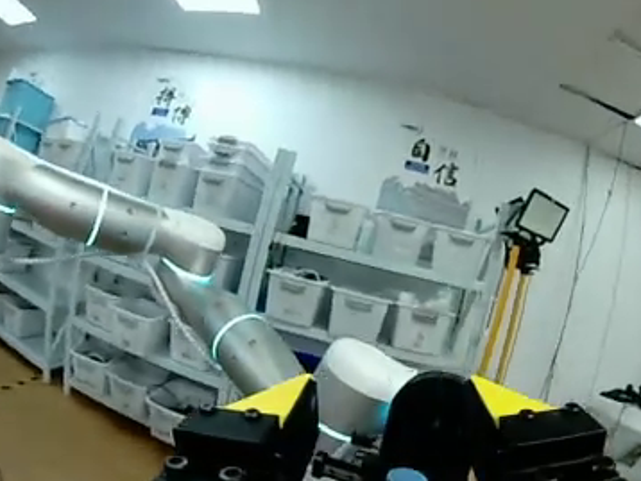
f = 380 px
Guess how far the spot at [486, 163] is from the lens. 2.370 metres
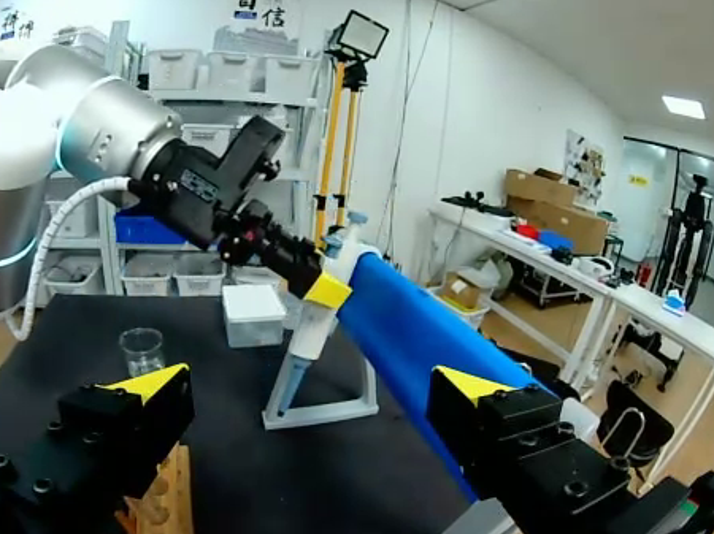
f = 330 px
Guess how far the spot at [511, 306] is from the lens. 2.836 metres
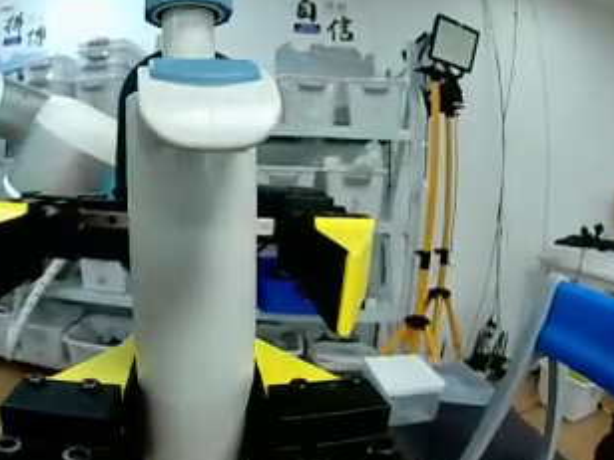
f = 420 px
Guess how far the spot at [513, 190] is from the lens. 2.546 metres
